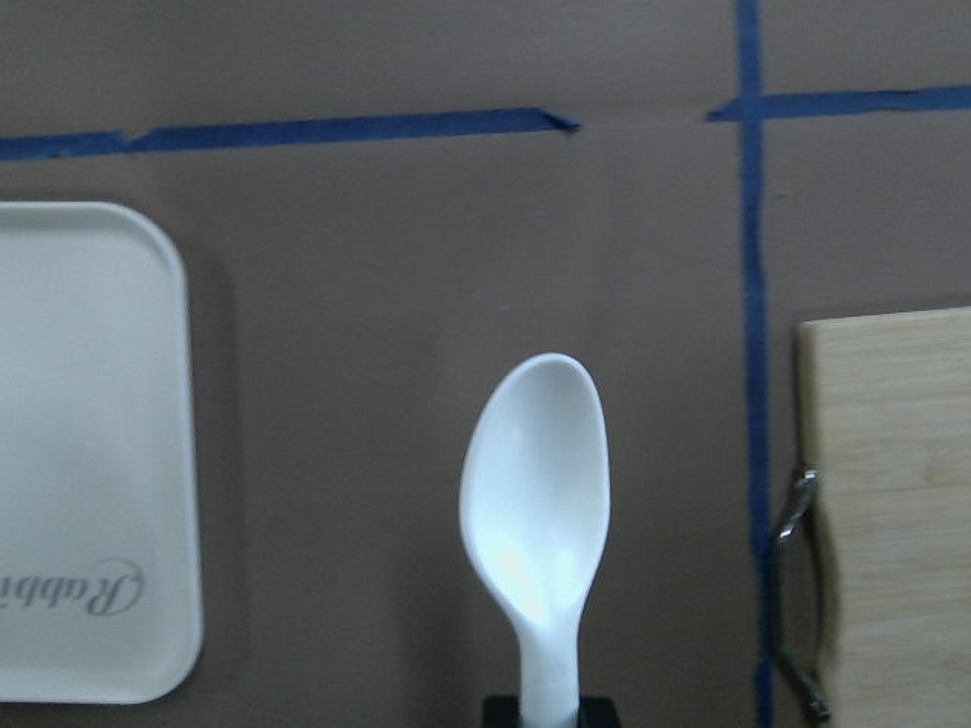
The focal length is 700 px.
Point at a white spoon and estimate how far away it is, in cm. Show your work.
Location: (534, 504)
Opposite edges: (465, 540), (604, 540)
Span in pixels = 604 - 465 = 139 px
True span ≈ 4.2 cm
Depth = focal length × true span / span in pixels = 700 × 4.2 / 139 = 21.2 cm
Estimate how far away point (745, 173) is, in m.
0.301
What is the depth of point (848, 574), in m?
0.303
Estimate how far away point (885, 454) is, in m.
0.297
